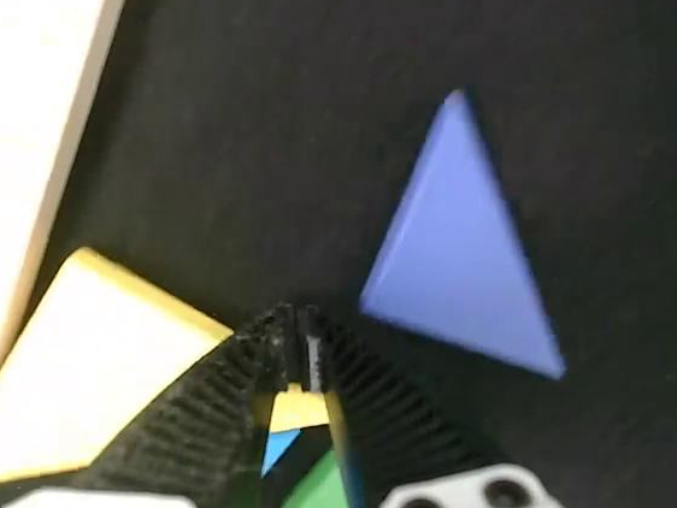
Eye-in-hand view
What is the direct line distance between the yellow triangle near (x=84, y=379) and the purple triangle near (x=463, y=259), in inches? It's about 3.4 in.
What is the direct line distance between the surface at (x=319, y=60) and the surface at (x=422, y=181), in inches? It's about 1.2 in.
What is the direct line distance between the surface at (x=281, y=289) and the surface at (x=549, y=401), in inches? It's about 2.8 in.
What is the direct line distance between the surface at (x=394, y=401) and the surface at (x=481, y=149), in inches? It's about 2.1 in.
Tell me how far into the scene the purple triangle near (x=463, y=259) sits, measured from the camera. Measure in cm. Depth: 11.3 cm.
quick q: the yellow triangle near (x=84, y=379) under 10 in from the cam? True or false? True.
